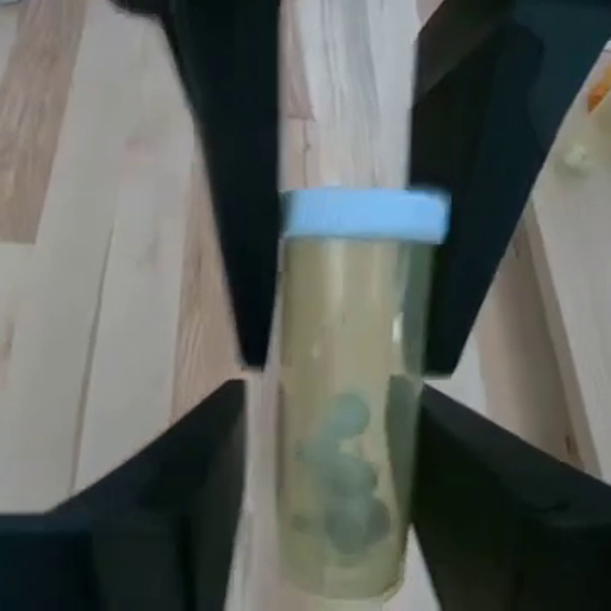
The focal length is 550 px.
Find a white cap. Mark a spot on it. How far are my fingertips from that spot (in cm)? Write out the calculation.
Where the fingertips would meet: pixel (322, 403), depth ≈ 10.9 cm
White cap: pixel (399, 214), depth ≈ 7.5 cm
Ahead = object depth − fingertip depth = 7.5 − 10.9 = -3.4 cm
Right of the fingertips ≈ 0.7 cm
Down from the fingertips ≈ -3.1 cm
Total distance = √(ahead² + right² + down²) = √((-3.4)² + 0.7² + (-3.1)²) = 4.7 cm
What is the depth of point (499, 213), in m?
0.083
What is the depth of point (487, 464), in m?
0.069
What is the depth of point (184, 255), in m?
0.331
